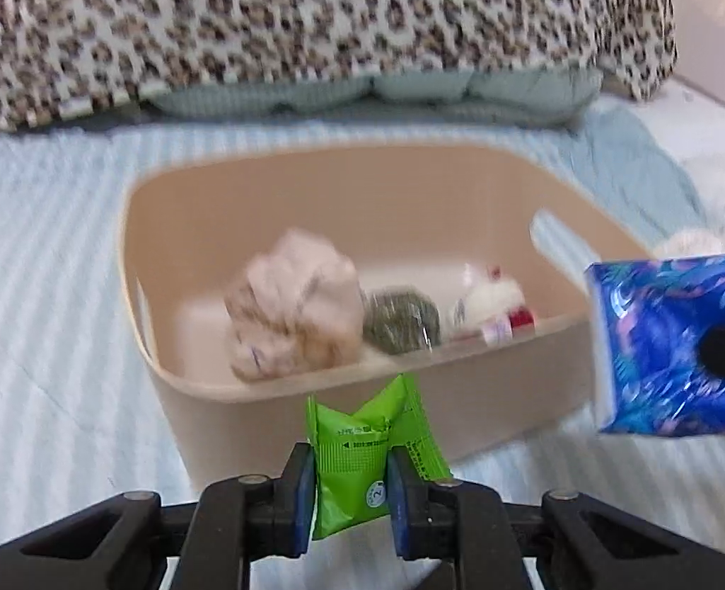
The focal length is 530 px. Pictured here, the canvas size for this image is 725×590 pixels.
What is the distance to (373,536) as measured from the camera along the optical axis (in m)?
0.26

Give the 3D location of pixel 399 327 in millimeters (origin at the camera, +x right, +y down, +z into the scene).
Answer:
(26, 23, 369)

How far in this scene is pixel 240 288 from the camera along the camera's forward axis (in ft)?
1.06

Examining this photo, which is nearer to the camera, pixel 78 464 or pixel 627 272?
pixel 627 272

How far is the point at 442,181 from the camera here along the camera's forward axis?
0.41m

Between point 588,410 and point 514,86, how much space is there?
543 mm

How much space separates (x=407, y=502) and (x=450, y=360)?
0.11 meters

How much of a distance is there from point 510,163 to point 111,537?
0.39 m

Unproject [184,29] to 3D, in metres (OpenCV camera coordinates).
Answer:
(-0.205, -0.313, 0.537)

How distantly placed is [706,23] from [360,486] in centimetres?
126.4

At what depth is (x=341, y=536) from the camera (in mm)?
257

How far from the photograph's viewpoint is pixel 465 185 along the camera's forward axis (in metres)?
0.42

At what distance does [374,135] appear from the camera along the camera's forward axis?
655 mm

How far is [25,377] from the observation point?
29.1 cm

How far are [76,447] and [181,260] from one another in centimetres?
14.6

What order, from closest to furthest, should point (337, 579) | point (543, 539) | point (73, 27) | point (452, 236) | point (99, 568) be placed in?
point (99, 568) < point (543, 539) < point (337, 579) < point (452, 236) < point (73, 27)

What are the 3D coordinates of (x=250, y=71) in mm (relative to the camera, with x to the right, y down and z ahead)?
(-134, -273, 594)

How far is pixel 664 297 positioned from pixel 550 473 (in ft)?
0.53

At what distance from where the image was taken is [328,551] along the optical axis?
25.0cm

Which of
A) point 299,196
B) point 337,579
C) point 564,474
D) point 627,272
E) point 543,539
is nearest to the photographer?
point 543,539

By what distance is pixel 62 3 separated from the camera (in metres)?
0.47

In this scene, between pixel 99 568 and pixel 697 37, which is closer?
pixel 99 568

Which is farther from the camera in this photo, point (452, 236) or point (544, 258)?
point (452, 236)
